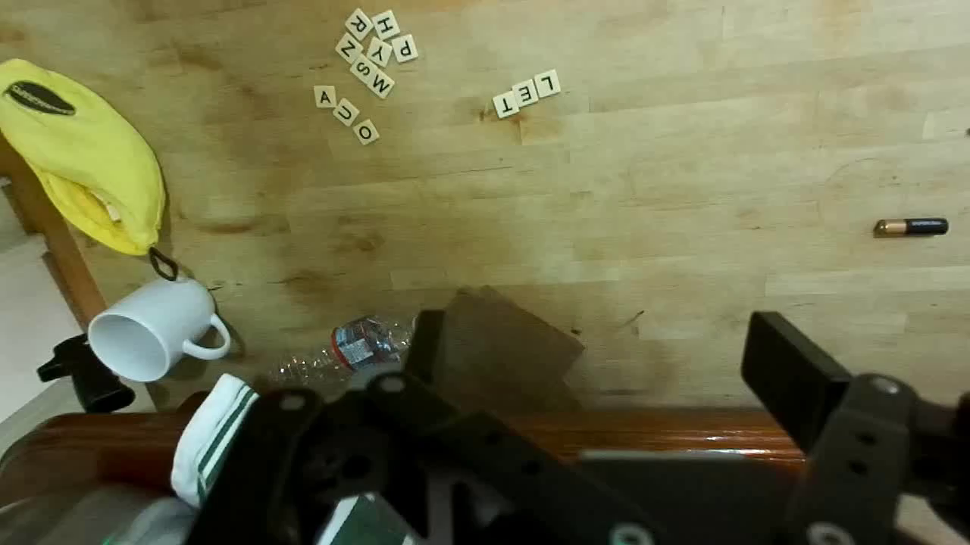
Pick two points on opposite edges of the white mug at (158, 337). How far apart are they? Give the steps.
Real size ≈ 9.3 cm
Edge pixels: (141, 287), (170, 369)
Apparent size = √((170 − 141)² + (369 − 287)²) = 87 px
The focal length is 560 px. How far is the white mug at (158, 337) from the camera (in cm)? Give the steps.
Depth = focal length × real size ÷ apparent size = 560 × 9.3 ÷ 87 = 59.9 cm
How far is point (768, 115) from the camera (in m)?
0.455
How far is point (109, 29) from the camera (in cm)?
50.2
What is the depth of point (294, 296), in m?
0.611
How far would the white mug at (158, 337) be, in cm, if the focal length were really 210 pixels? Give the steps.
Depth = focal length × real size ÷ apparent size = 210 × 9.3 ÷ 87 = 22.4 cm
